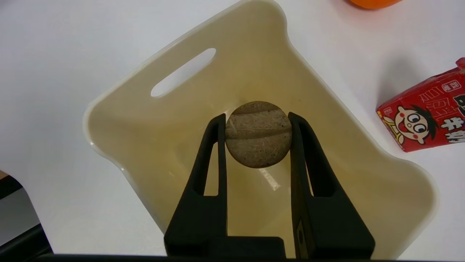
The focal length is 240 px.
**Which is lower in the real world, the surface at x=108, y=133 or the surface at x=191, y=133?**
surface at x=191, y=133

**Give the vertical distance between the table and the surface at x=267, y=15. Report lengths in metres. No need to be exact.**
0.12

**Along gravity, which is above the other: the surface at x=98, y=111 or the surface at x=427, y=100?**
surface at x=98, y=111

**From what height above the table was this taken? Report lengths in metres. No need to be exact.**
0.22

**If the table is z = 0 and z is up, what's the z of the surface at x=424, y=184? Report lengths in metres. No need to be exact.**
0.12

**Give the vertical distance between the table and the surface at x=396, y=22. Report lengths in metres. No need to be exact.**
0.00

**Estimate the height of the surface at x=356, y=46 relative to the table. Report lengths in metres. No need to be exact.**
0.00

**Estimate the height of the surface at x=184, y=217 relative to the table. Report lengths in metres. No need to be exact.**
0.14

